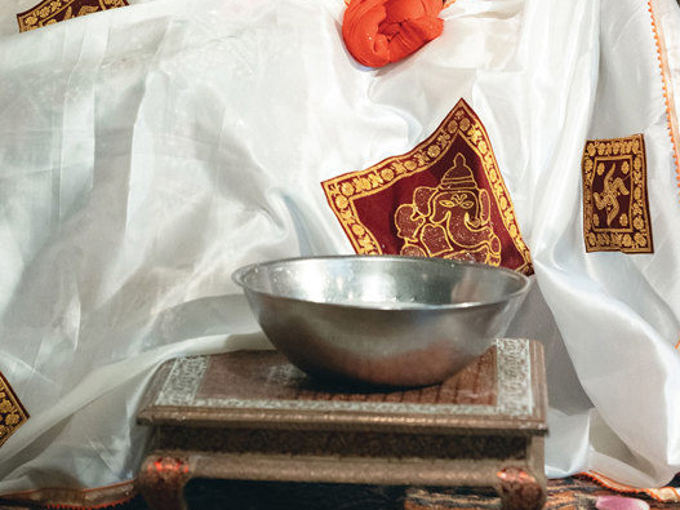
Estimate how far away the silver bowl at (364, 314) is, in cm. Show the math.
Edge pixels: (238, 284), (528, 284)
Actual size ≈ 36.4 cm
Apparent size = 528 - 238 = 290 px
Focal length ≈ 3380 px
Depth = focal length · actual size / apparent size = 3380 · 36.4 / 290 = 424.2 cm
